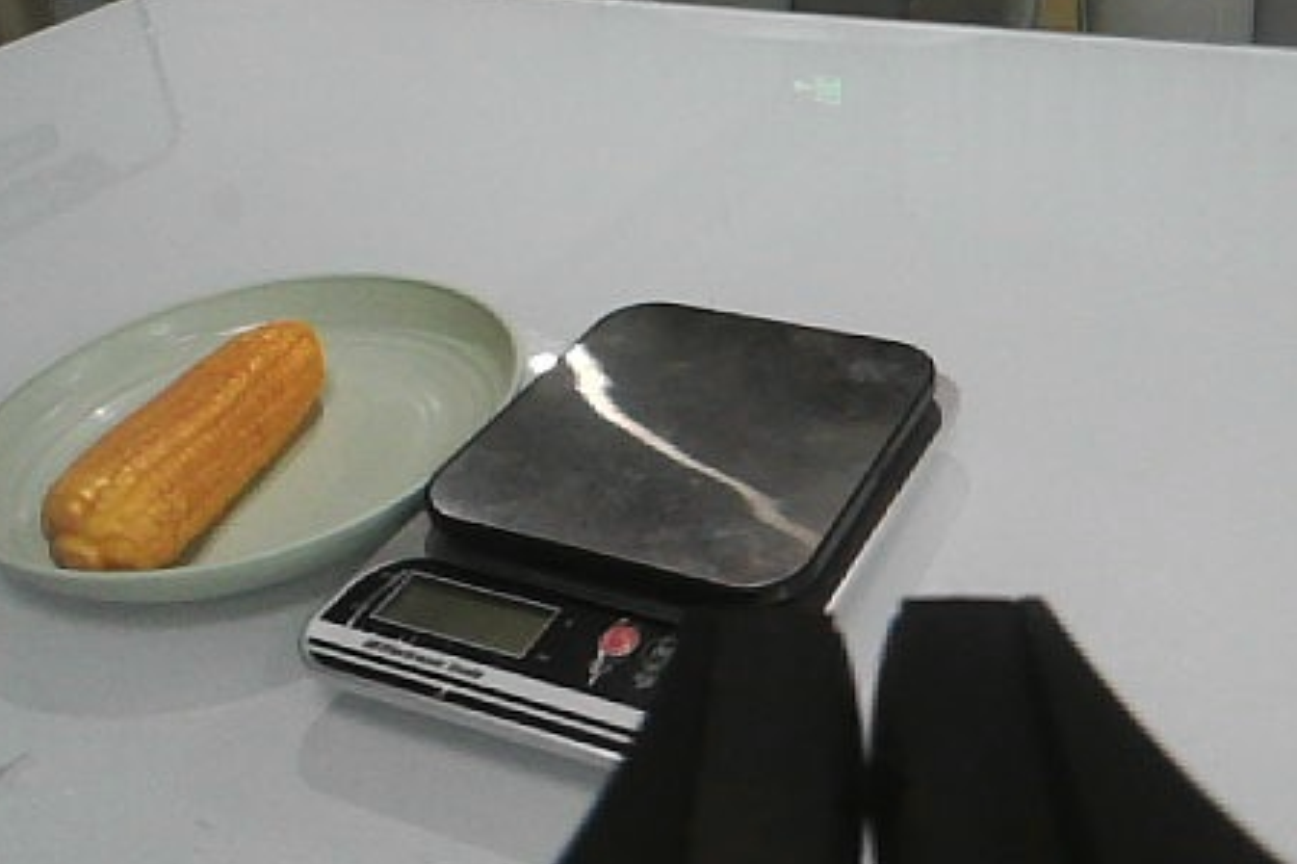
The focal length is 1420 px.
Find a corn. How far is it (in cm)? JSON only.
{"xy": [131, 507], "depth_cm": 46.1}
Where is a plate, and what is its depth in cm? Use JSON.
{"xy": [420, 356], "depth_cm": 58.2}
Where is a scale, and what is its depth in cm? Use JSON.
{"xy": [703, 458], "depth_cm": 46.3}
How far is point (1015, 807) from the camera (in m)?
0.085
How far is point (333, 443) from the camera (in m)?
0.538
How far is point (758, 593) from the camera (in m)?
0.409
